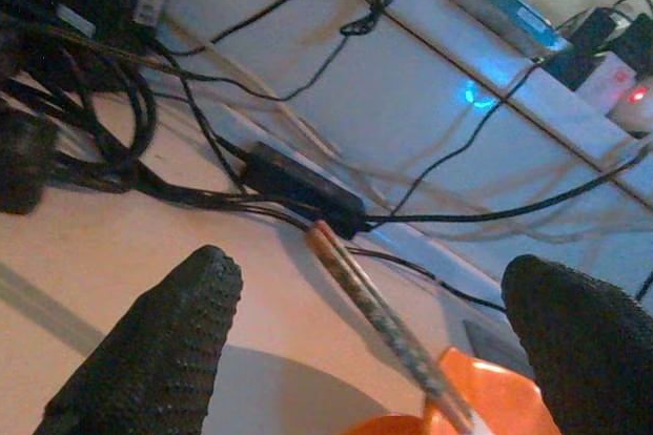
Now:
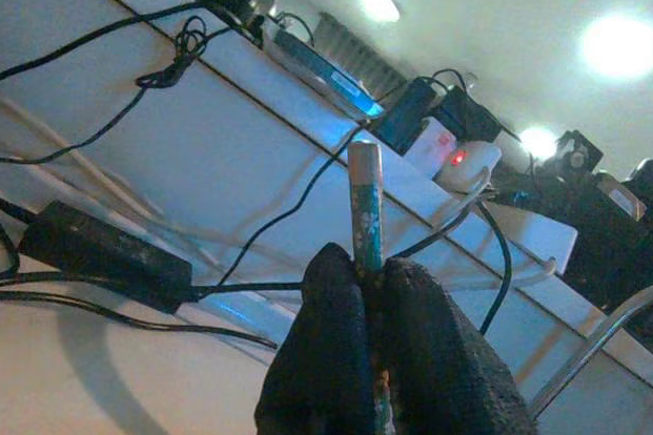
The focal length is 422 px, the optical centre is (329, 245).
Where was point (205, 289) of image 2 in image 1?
[379, 219]
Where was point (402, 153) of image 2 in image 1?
[569, 93]
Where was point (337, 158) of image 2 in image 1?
[506, 100]
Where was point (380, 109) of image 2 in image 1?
[565, 44]
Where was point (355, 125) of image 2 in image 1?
[530, 63]
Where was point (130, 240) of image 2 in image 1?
[315, 175]
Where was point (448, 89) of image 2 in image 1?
[632, 19]
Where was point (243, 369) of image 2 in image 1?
[411, 290]
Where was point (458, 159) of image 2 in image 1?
[638, 96]
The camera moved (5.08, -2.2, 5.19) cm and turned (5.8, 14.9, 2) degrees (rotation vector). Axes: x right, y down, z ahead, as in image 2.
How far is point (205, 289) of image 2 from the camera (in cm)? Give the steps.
Same point in image 1: (379, 219)
Lens distortion: small
Corrected for the turn = (379, 219) rotated by (-5.8, -14.9, -2) degrees = (268, 262)
Shift in x = 268 - 205 = 63 px
Pixels from centre = 268 - 329 = -61 px
Depth = (focal length * move right - pixels from centre * move ahead) / shift = (422 * 5.08 - (-61) * 5.19) / 63 = (2143.76 - (-316.59)) / 63 = 2460.35 / 63 = 39.1 cm
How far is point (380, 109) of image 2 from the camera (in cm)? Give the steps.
Same point in image 1: (565, 44)
Lens distortion: small
Corrected for the turn = (565, 44) rotated by (-5.8, -14.9, -2) degrees = (425, 105)
Shift in x = 425 - 380 = 45 px
Pixels from centre = 425 - 329 = 96 px
Depth = (focal length * move right - pixels from centre * move ahead) / shift = (422 * 5.08 - 96 * 5.19) / 45 = (2143.76 - 498.24) / 45 = 1645.52 / 45 = 36.6 cm
